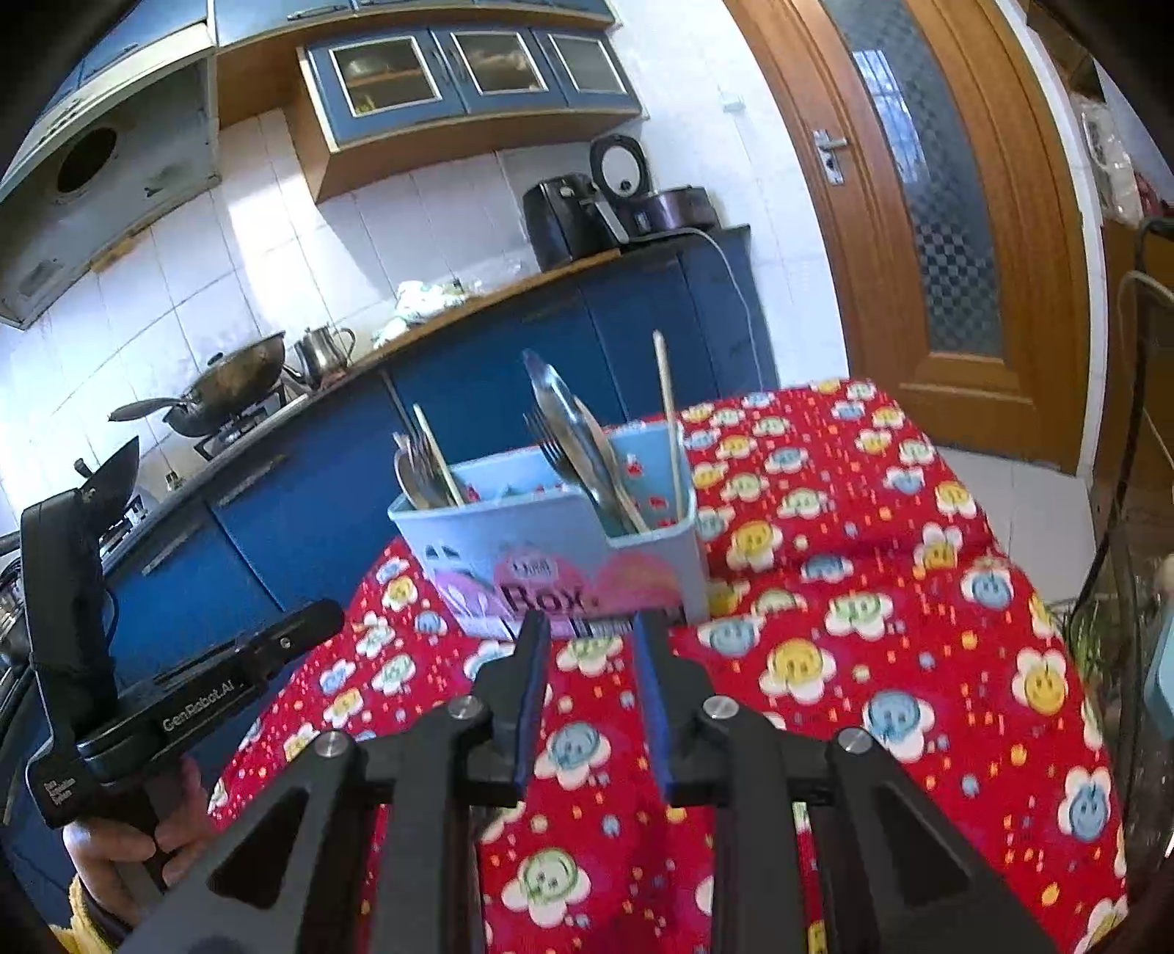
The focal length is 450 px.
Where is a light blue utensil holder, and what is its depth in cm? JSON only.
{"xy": [532, 544], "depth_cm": 25.0}
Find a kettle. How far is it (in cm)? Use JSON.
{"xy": [320, 352], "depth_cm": 92.3}
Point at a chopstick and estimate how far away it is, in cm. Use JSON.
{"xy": [670, 415], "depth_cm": 25.3}
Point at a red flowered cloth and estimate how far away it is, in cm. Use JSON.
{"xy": [866, 597], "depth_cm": 21.7}
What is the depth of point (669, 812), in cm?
16.5
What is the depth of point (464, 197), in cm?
113.5
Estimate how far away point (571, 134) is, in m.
1.196
